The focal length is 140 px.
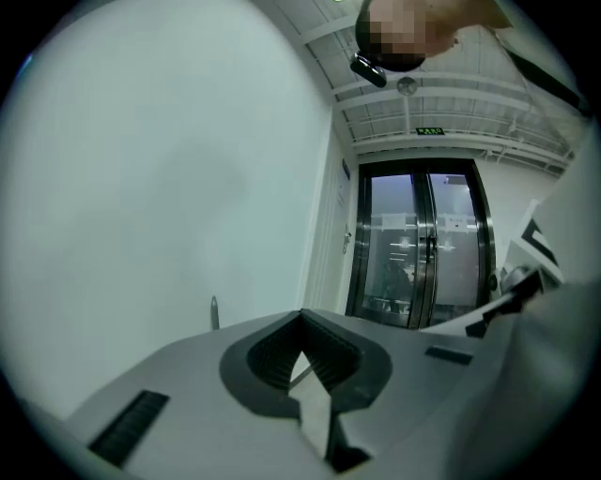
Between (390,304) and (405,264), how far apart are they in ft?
1.702

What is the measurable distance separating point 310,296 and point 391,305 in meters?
1.240

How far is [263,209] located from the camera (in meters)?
0.541

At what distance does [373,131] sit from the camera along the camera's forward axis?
1535 millimetres

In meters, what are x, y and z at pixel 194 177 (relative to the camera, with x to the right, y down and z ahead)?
(-0.290, -0.175, 0.319)

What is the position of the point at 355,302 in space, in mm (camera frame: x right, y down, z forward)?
(722, 807, 1704)

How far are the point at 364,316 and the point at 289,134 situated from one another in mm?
2006

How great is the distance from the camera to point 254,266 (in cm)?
51.4

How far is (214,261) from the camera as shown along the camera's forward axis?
38.7cm

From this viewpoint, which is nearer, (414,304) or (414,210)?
(414,304)

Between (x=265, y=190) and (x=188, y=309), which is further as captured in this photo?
(x=265, y=190)

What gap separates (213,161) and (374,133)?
2155mm

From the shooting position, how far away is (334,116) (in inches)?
45.69

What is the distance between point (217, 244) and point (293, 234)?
1.259 ft

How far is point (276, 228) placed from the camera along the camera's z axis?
0.607 m

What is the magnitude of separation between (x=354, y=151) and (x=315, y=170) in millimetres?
1417

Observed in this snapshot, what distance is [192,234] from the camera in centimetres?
33.3

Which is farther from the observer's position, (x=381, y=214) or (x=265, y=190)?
(x=381, y=214)

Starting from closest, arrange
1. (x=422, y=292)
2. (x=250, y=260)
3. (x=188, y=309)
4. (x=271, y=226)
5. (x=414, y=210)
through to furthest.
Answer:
(x=188, y=309)
(x=250, y=260)
(x=271, y=226)
(x=422, y=292)
(x=414, y=210)

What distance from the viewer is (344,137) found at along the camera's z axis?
4.610ft

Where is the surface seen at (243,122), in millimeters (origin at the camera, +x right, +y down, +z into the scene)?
(-209, -439, 413)

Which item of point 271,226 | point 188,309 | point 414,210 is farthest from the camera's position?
point 414,210

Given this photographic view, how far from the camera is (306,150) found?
765 mm
